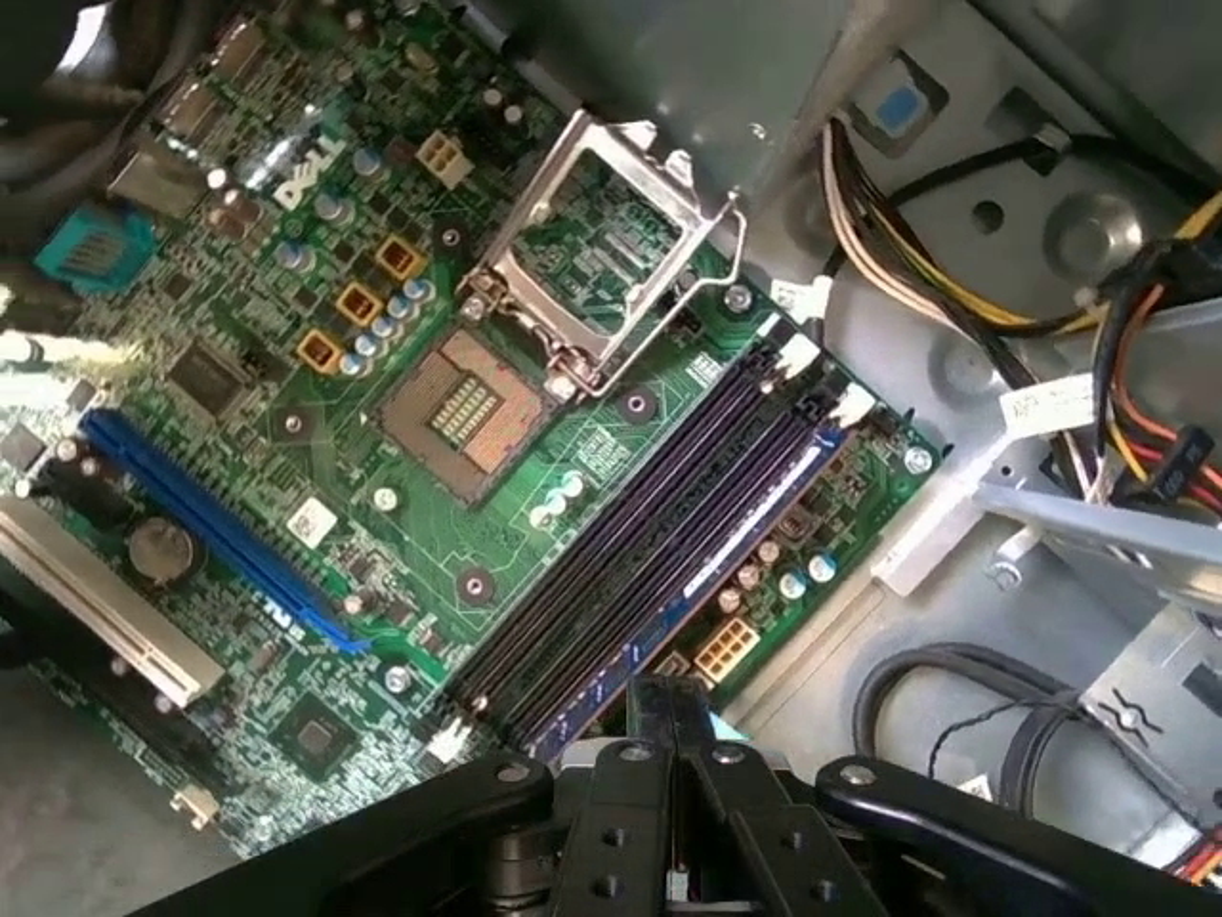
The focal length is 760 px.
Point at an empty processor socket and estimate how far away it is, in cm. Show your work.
Location: (468, 402)
Opposite edges: (413, 370), (515, 457)
Size in pixels = √((515 - 413)² + (457 - 370)²) = 134 px
Physical size ≈ 4.0 cm
Distance from the camera = focal length · physical size / size in pixels = 760 · 4.0 / 134 = 22.7 cm
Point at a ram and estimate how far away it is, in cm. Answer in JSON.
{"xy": [659, 625], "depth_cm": 20.5}
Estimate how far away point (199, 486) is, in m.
0.235
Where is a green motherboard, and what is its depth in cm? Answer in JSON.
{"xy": [380, 287], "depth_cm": 22.9}
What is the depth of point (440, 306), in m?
0.229
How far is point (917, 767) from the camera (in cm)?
24.6
